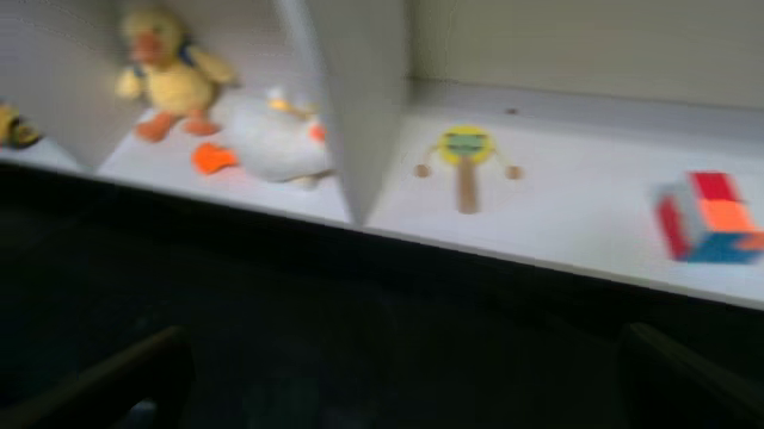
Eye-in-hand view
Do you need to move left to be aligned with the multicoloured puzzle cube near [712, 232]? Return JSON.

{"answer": false}

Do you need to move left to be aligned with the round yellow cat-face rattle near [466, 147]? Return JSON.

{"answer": false}

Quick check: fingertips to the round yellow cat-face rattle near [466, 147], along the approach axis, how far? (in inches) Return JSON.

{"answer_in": 12.0}

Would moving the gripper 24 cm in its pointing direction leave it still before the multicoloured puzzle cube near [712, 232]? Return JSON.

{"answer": false}

